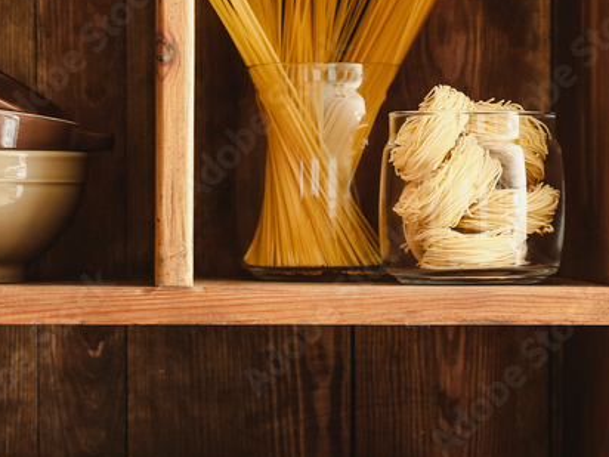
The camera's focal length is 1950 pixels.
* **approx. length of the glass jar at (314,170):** 0.14m
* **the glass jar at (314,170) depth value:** 1.30m
